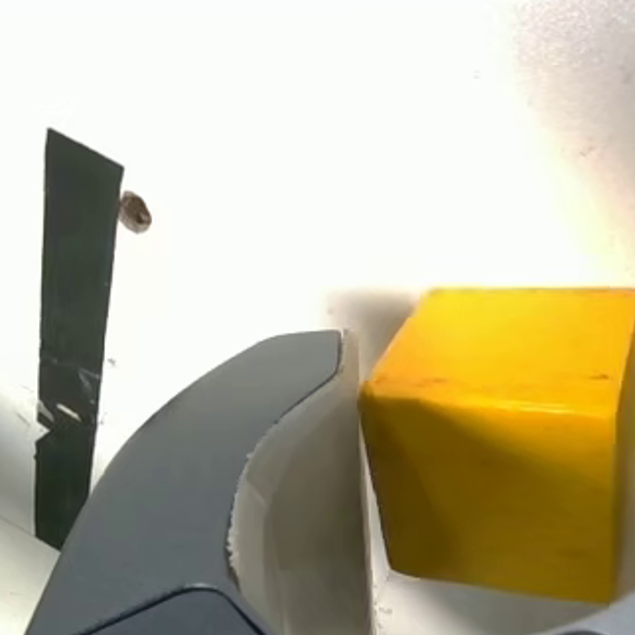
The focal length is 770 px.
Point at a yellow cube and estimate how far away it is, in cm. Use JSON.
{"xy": [513, 438], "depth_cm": 11.5}
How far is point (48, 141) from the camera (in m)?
0.170
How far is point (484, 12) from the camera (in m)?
0.123
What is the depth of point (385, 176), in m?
0.144
